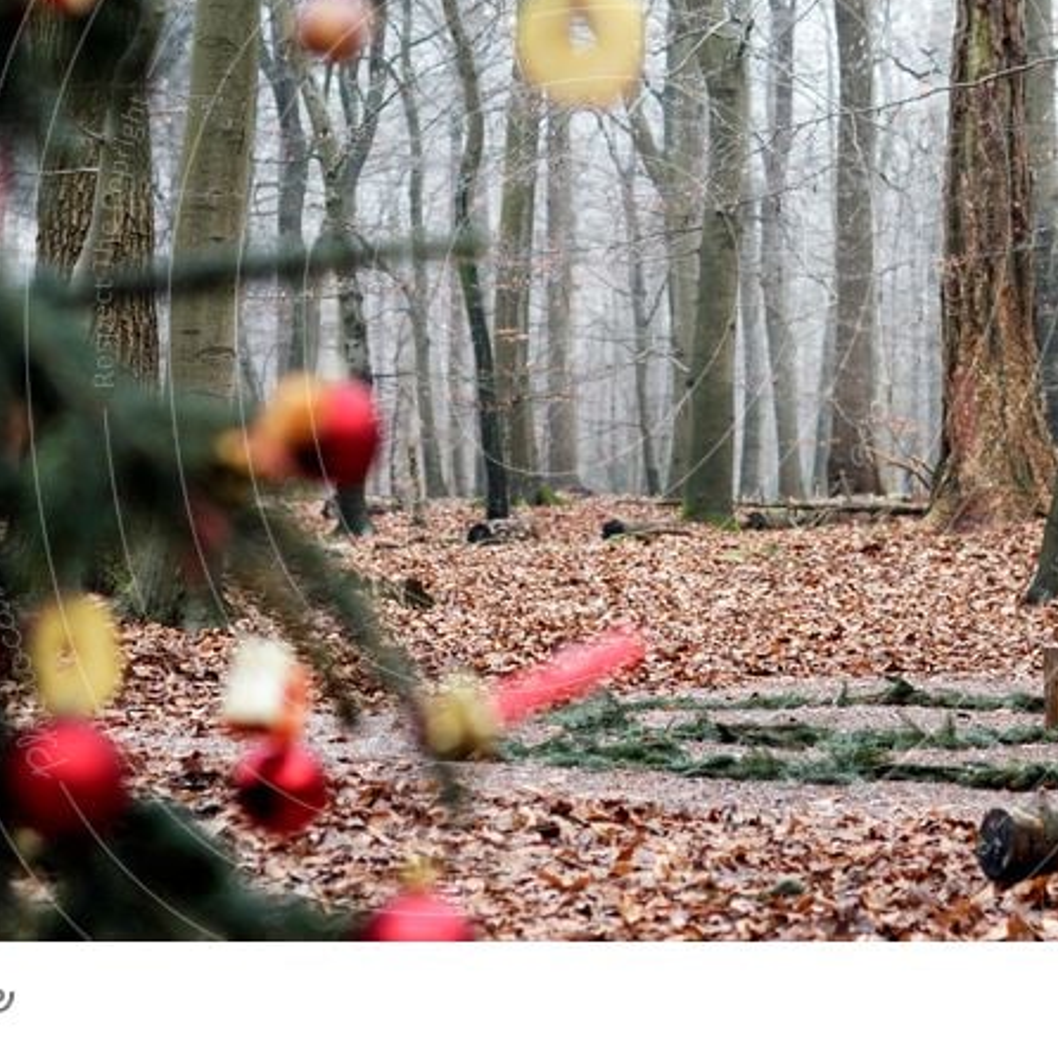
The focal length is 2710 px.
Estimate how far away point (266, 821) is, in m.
1.293
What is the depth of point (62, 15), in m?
1.297
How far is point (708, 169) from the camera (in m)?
1.980
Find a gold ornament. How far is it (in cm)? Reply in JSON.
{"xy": [565, 43], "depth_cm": 143.8}
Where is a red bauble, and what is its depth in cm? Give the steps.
Position in the image: (67, 779)
Opposite edges: (3, 769), (126, 788)
Size in pixels = sqrt((126 - 3)^2 + (788 - 769)^2) = 124 px
Actual size ≈ 5.5 cm
Distance = focal length * actual size / size in pixels = 2710 * 5.5 / 124 = 120.2 cm
